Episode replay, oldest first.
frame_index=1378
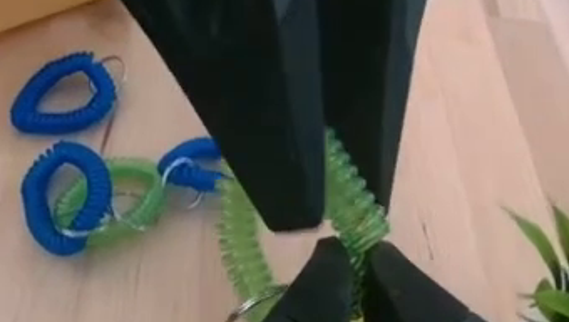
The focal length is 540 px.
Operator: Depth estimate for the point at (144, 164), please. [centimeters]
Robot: 27.0
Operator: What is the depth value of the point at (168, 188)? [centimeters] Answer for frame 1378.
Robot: 27.0
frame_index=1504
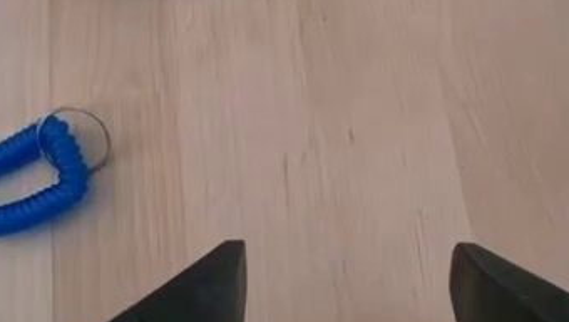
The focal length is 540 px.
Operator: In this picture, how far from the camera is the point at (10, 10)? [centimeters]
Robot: 21.2
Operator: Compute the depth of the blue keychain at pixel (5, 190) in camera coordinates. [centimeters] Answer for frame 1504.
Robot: 19.1
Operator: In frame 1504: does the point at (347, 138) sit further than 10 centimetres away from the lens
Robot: yes
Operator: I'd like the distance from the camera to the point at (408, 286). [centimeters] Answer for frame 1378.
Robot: 8.2
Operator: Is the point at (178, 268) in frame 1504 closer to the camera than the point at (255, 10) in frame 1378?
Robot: no
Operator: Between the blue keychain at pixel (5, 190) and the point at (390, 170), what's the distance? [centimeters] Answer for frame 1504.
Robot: 13.3
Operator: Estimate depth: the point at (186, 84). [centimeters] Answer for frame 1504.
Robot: 19.8
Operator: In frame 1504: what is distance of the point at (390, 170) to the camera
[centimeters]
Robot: 18.4
